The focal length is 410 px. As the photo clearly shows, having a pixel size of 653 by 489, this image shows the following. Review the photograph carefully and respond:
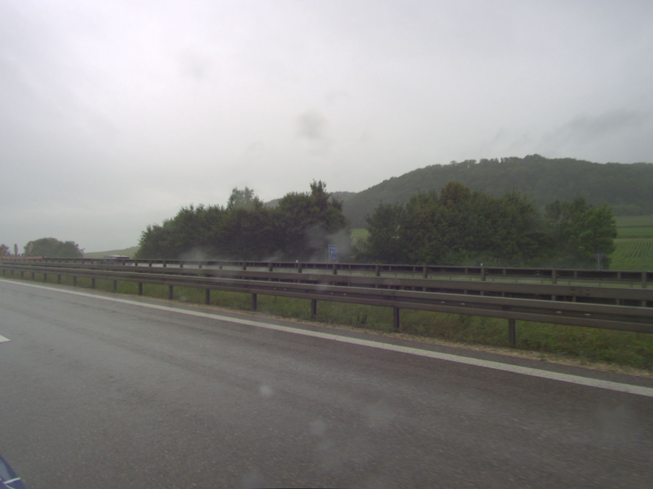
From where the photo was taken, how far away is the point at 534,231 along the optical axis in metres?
51.7

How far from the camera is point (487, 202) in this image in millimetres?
54254

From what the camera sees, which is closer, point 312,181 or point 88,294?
point 88,294

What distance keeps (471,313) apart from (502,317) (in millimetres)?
443

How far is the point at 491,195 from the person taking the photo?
5713cm

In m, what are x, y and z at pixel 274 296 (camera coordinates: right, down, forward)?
(-1.21, 1.15, 9.26)

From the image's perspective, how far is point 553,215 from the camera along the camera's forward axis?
54.0 m

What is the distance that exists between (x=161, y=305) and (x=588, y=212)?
5355cm

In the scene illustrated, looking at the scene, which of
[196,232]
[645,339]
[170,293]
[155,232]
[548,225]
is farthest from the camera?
[155,232]

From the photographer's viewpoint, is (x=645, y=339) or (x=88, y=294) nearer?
(x=645, y=339)

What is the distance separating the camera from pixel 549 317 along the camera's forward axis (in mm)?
5868

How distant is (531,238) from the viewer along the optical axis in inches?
2058

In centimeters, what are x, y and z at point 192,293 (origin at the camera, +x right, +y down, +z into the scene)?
(-436, 154, 1292)

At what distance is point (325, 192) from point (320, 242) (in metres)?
13.8

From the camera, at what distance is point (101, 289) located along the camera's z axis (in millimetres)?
16101

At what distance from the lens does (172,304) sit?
37.3 feet

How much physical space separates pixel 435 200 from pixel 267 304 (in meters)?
48.8

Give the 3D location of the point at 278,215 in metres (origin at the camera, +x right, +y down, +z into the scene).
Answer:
(-6.81, -4.02, 56.91)

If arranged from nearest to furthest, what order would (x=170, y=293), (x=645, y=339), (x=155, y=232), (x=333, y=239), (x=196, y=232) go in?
(x=645, y=339)
(x=170, y=293)
(x=333, y=239)
(x=196, y=232)
(x=155, y=232)

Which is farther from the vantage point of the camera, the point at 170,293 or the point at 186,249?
the point at 186,249

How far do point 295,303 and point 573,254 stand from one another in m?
50.5

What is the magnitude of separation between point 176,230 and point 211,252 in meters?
8.38

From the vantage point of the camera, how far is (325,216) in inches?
2223
